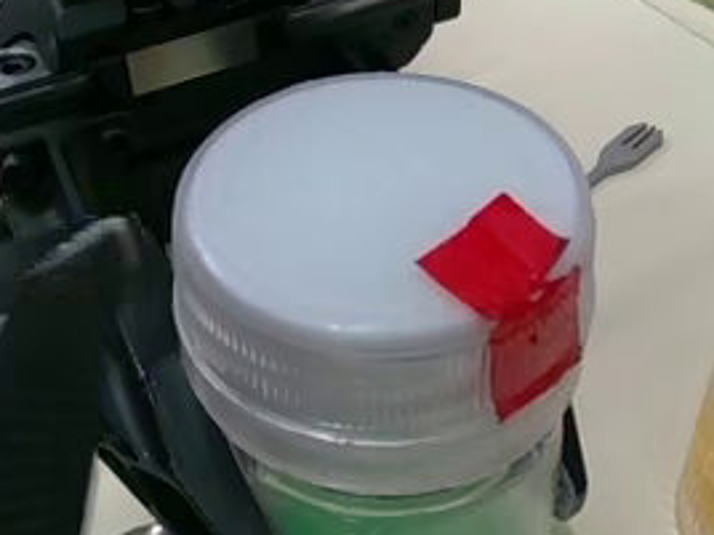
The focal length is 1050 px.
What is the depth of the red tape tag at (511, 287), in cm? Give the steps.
Real size ~ 1.6 cm
Endpoints: (475, 216), (558, 380)
Size in pixels = sqrt((558 - 475)**2 + (380 - 216)**2) = 184 px
Depth = focal length * real size / size in pixels = 1050 * 1.6 / 184 = 9.1 cm
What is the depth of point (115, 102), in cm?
14.3
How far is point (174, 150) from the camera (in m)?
0.15
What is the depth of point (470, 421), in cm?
8.9
